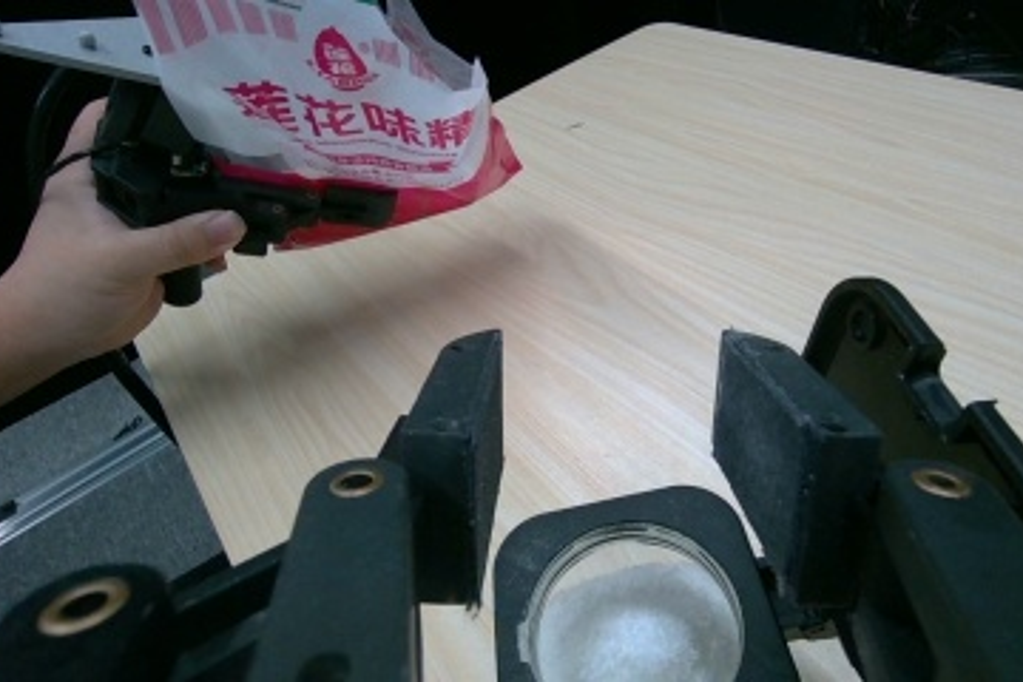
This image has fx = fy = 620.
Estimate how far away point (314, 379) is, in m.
0.37
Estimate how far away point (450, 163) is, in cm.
32.2
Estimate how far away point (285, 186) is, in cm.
31.1
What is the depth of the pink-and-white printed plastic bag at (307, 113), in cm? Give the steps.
Physical size ≈ 14.0 cm
Edge pixels: (180, 113), (493, 113)
Size in the image = 493 - 180 = 313 px
Depth = focal length × physical size / size in the image = 620 × 14.0 / 313 = 27.7 cm
